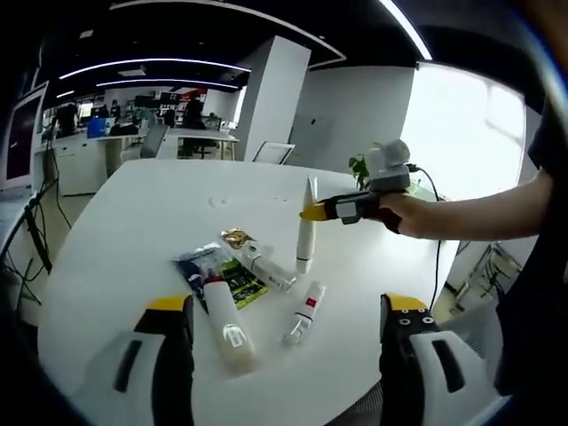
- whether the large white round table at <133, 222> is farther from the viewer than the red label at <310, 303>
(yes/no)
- yes
